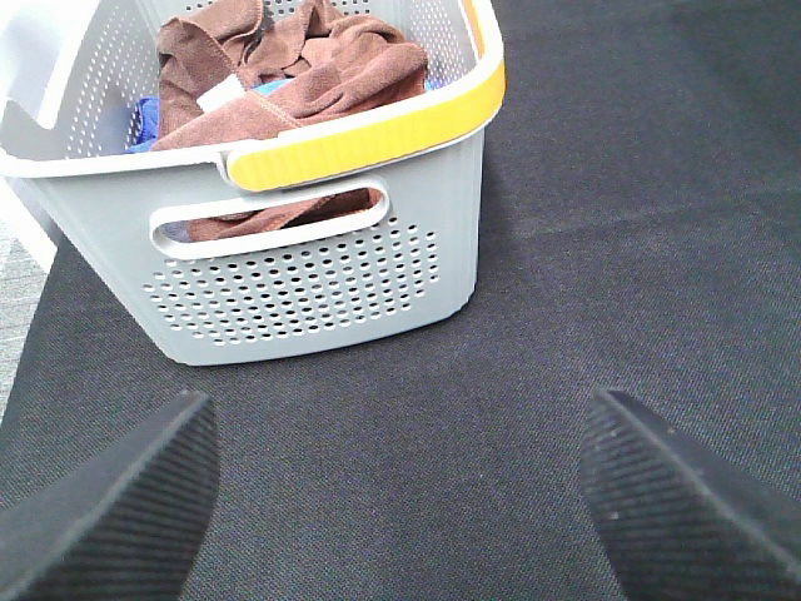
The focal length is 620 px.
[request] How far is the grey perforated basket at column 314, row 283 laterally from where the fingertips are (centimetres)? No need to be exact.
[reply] 5 cm to the left
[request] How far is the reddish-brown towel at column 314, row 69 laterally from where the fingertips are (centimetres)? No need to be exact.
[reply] 6 cm to the left
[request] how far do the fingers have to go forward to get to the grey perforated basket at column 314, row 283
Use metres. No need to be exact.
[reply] 0.24 m
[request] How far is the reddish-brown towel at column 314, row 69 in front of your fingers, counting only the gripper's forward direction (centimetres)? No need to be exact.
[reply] 37 cm
